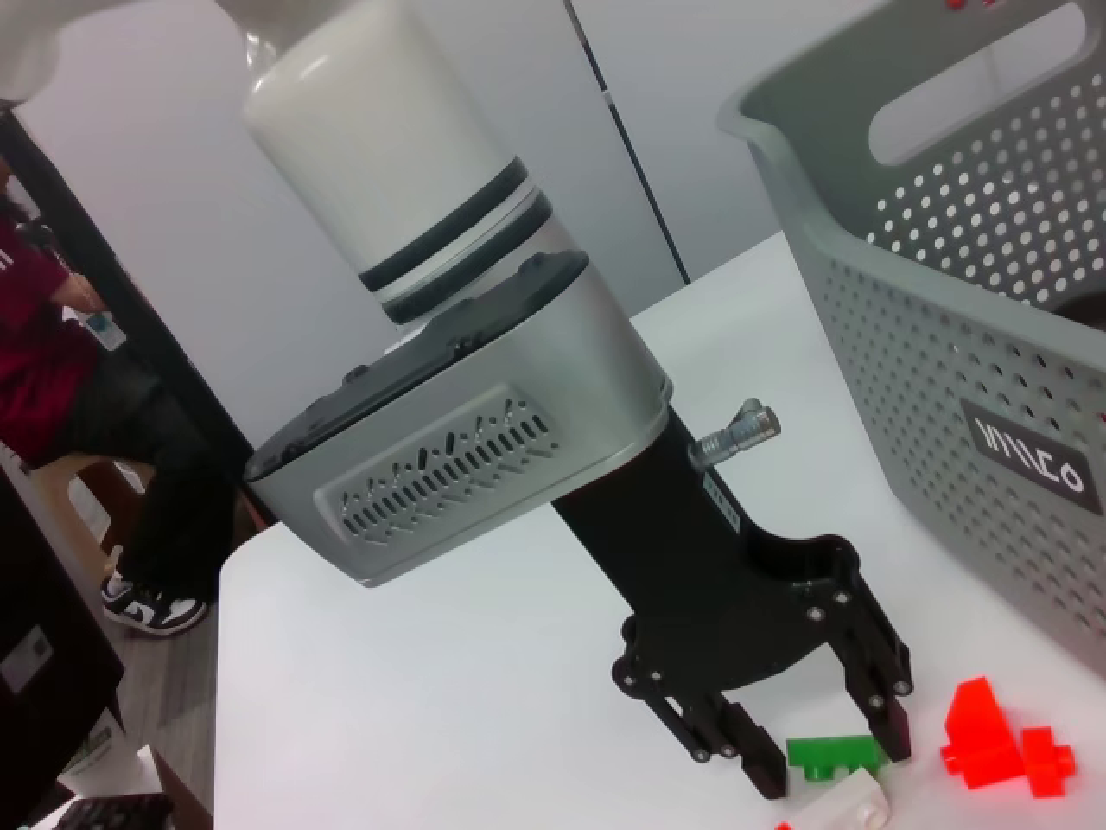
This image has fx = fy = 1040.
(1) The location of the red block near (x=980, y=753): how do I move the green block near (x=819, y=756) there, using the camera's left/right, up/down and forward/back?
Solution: right 4.4 centimeters, up 1.1 centimeters and back 3.0 centimeters
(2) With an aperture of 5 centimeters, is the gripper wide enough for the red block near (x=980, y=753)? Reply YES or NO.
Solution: YES
